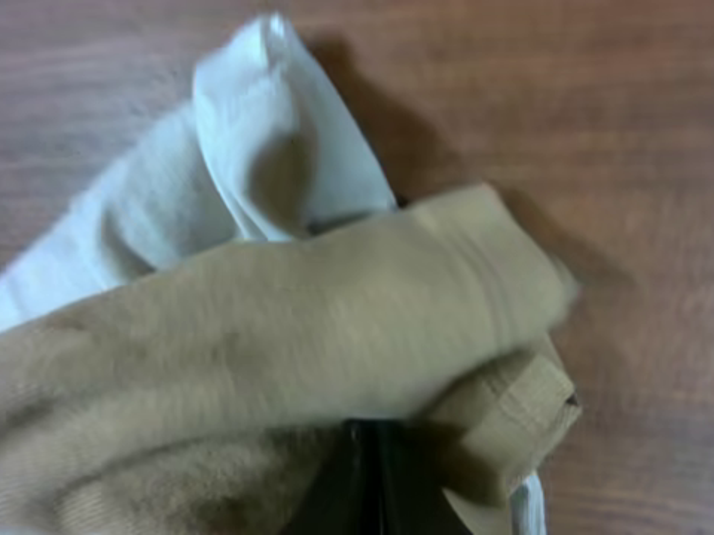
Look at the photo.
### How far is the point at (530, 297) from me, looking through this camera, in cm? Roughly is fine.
10 cm, roughly.

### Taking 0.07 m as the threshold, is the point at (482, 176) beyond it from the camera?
yes

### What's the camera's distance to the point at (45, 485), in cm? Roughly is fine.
It's 11 cm away.

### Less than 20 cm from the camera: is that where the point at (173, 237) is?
yes

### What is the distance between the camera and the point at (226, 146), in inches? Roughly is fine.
Estimated at 4 in.

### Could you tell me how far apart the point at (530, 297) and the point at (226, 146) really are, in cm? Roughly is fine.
I'd say 7 cm.

